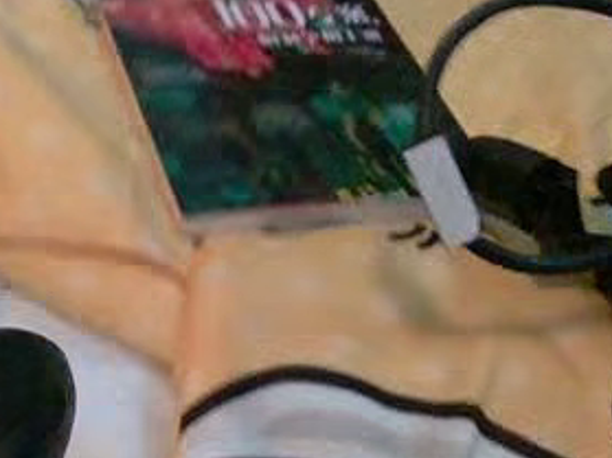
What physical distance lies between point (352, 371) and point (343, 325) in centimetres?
1.7

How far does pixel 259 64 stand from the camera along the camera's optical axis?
39.6 centimetres

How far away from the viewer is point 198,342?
0.917 ft

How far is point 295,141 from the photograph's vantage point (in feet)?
1.181

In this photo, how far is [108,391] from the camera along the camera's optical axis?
0.286 meters

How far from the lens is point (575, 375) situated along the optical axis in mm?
299

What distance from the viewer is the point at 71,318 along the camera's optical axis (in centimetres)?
30.1

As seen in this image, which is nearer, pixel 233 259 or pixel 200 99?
pixel 233 259

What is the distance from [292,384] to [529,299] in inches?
3.86

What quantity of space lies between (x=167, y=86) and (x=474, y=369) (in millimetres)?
172

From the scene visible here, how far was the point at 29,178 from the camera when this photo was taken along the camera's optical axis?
31.1 centimetres

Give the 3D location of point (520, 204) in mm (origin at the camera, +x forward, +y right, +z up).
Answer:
(322, 76, 8)

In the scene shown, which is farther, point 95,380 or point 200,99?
point 200,99

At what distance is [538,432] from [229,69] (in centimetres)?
20.0

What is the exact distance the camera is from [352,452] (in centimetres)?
26.6

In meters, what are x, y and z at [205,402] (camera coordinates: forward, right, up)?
(0.267, -0.031, -0.053)

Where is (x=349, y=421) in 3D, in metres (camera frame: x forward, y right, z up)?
(0.270, 0.013, -0.059)

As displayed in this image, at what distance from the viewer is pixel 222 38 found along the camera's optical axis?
1.327ft

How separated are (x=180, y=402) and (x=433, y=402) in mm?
79

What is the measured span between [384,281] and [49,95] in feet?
0.491

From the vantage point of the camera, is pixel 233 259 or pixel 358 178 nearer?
pixel 233 259
